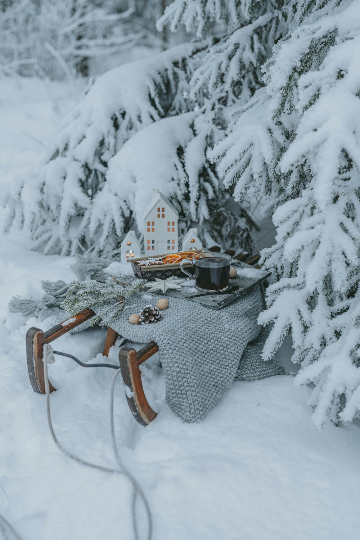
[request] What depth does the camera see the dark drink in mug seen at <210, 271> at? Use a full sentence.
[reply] The distance from the camera to the dark drink in mug seen at <210, 271> is 1098 millimeters.
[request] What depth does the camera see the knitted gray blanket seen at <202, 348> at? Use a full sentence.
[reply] The distance from the camera to the knitted gray blanket seen at <202, 348> is 1008 millimeters.
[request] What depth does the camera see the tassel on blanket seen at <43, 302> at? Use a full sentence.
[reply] The distance from the camera to the tassel on blanket seen at <43, 302> is 1289 millimeters.
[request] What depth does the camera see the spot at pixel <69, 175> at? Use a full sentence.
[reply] The distance from the camera to the spot at pixel <69, 175> is 1641 millimeters.
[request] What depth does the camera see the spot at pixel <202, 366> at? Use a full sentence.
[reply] The distance from the camera to the spot at pixel <202, 366> is 993 millimeters.
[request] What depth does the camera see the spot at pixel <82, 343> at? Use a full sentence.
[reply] The distance from the camera to the spot at pixel <82, 343> is 1159 millimeters.
